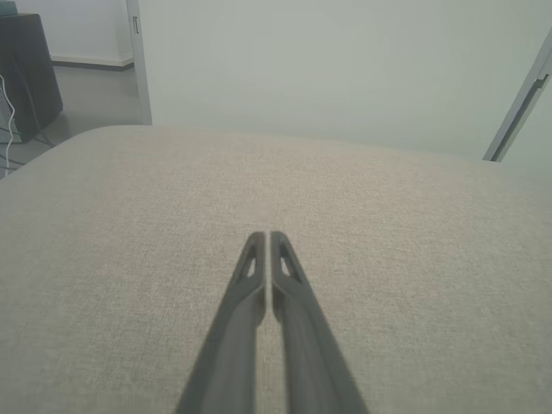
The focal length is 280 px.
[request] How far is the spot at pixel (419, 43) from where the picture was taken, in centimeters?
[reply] 62.8 centimeters
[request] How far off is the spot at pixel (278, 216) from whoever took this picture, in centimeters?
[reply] 28.2 centimeters
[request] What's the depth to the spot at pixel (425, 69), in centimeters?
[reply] 66.1 centimeters
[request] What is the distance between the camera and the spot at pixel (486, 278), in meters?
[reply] 0.243 meters
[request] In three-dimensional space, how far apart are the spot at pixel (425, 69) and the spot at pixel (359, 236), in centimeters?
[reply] 59.5 centimeters
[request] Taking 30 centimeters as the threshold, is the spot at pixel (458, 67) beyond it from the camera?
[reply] yes
